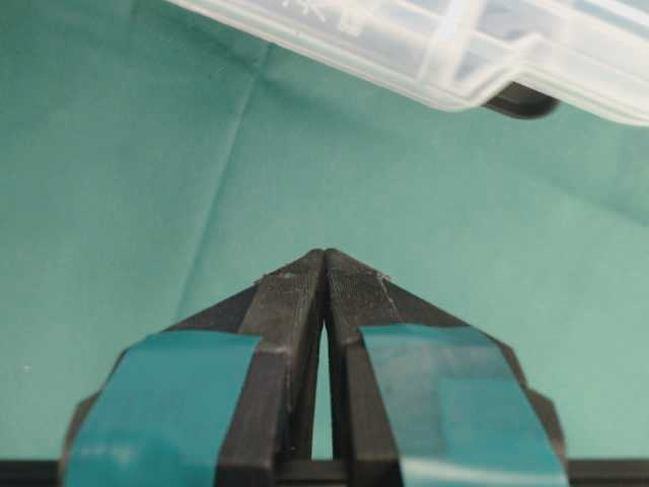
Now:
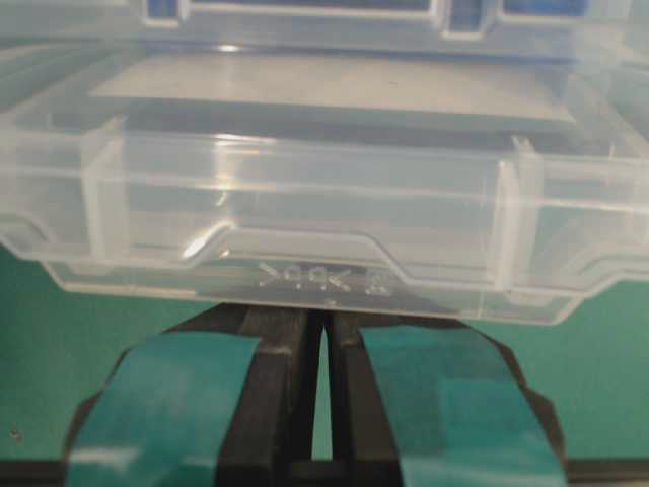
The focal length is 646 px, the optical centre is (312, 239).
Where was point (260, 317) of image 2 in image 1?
on the gripper
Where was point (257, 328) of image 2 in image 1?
on the gripper
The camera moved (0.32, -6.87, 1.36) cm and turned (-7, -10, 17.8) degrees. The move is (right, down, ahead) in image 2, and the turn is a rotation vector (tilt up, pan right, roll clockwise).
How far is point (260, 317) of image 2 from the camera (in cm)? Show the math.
In image 1: it moves with the camera, so can't triangulate
Estimated depth ~ 10.0 cm
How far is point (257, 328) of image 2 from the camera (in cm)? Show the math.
In image 1: it moves with the camera, so can't triangulate
Estimated depth ~ 9.5 cm
